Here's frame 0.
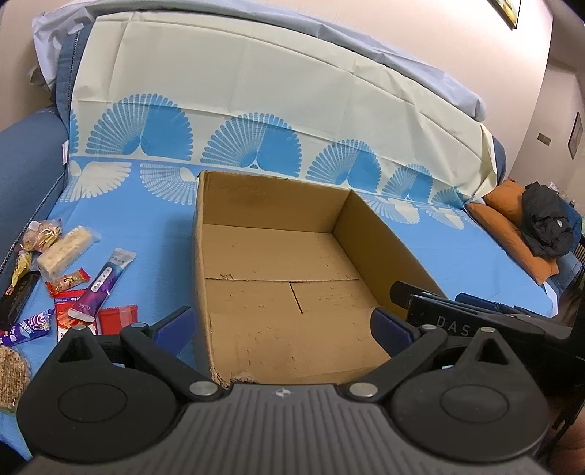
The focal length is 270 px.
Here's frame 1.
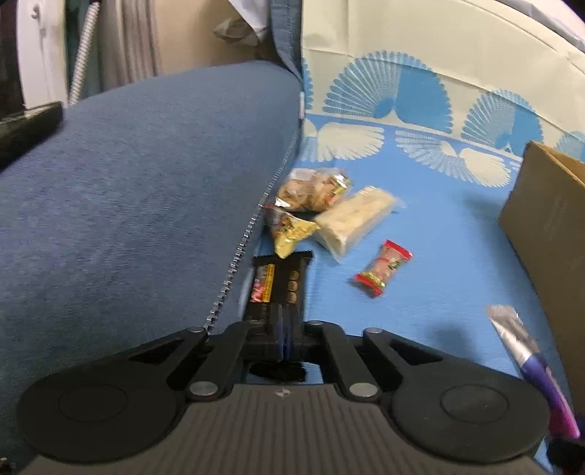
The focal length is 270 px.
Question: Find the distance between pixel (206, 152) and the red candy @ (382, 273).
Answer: approx. 16.8 cm

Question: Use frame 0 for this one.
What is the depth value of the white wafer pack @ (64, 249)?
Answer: approx. 31.2 cm

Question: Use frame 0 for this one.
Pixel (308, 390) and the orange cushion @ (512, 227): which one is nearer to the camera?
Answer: pixel (308, 390)

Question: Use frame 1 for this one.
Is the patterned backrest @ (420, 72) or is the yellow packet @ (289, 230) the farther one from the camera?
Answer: the patterned backrest

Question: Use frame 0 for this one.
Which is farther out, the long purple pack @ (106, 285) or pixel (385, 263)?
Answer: pixel (385, 263)

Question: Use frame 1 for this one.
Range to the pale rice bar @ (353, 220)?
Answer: approx. 25.8 cm

